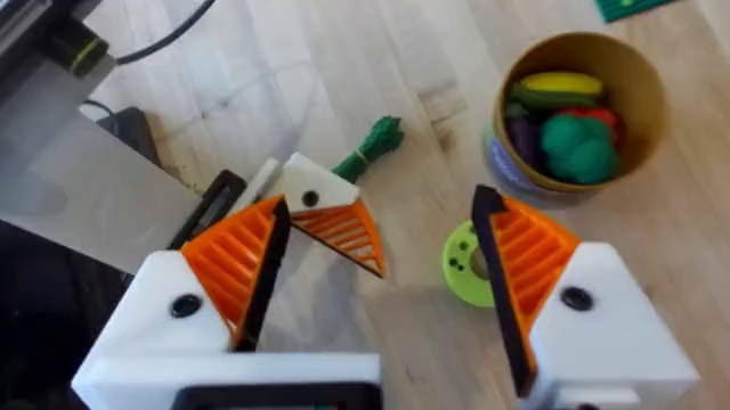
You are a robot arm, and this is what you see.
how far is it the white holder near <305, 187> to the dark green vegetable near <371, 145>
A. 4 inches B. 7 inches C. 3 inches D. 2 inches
B
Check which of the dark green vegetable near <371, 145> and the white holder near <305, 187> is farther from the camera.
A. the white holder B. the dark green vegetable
B
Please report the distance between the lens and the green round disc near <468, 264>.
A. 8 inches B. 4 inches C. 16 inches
C
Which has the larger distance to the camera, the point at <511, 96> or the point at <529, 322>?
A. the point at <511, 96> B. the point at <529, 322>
A
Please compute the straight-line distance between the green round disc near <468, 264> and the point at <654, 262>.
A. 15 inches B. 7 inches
B
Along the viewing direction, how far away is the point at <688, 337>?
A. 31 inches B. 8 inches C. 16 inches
C
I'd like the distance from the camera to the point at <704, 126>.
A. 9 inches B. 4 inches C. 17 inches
C
